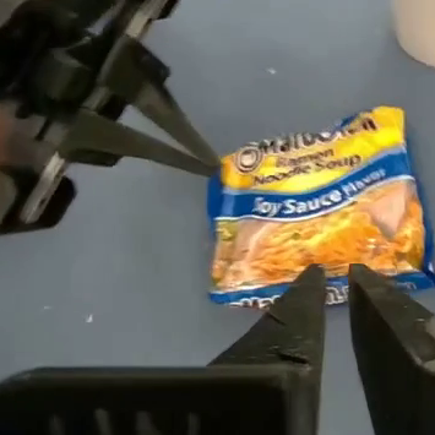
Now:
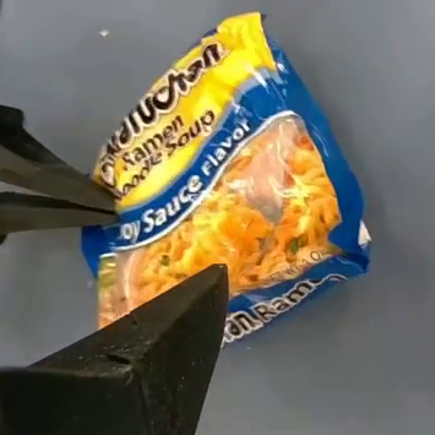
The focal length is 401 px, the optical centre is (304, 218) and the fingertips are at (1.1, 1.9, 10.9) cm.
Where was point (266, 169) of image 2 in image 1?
[390, 206]
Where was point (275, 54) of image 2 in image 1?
[405, 138]
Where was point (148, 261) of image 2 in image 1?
[280, 233]
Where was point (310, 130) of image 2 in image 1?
[416, 191]
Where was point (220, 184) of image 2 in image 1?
[355, 203]
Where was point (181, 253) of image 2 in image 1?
[311, 235]
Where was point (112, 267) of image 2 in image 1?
[224, 227]
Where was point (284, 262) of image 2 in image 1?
[390, 264]
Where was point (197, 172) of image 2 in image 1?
[339, 189]
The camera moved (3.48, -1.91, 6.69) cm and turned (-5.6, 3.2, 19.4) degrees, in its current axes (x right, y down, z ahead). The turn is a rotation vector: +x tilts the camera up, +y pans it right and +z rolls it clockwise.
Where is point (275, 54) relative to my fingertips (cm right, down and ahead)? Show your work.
Same point in image 1: (405, 138)
Lens distortion: small
Without the rotation = (405, 138) rotated by (5.6, -3.2, -19.4) degrees = (345, 72)
Disparity in x = 345 − 275 = 70 px
Pixels from centre = 345 − 304 = 41 px
Depth = (focal length × move right − pixels from centre × move ahead) / disparity = (401 × 3.48 − 41 × 6.69) / 70 = (1395.48 − 274.29) / 70 = 1121.19 / 70 = 16.0 cm
Right of the camera = (x − centre x) × depth / focal length = (275 − 304) × 16.0 / 401 = -1.2 cm
Down from the camera = (y − centre y) × depth / focal length = (54 − 218) × 16.0 / 401 = -6.5 cm
Offset = (right, down, depth) − fingertips = (-1.2, -6.5, 16.0) − (1.1, 1.9, 10.9) = (-2.3, -8.4, 5.1) cm
Would closing now pinch that exact spot? no
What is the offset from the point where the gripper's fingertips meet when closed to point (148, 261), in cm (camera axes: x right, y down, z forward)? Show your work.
Same point in image 1: (280, 233)
Lens distortion: small
Without the rotation = (280, 233) rotated by (5.6, -3.2, -19.4) degrees = (258, 205)
Disparity in x = 258 − 148 = 110 px
Pixels from centre = 258 − 304 = -46 px
Depth = (focal length × move right − pixels from centre × move ahead) / disparity = (401 × 3.48 − (-46) × 6.69) / 110 = (1395.48 − (-307.74)) / 110 = 1703.22 / 110 = 15.5 cm
Right of the camera = (x − centre x) × depth / focal length = (148 − 304) × 15.5 / 401 = -6.0 cm
Down from the camera = (y − centre y) × depth / focal length = (261 − 218) × 15.5 / 401 = 1.7 cm
Offset = (right, down, depth) − fingertips = (-6.0, 1.7, 15.5) − (1.1, 1.9, 10.9) = (-7.1, -0.2, 4.6) cm
Would closing now pinch that exact spot? no
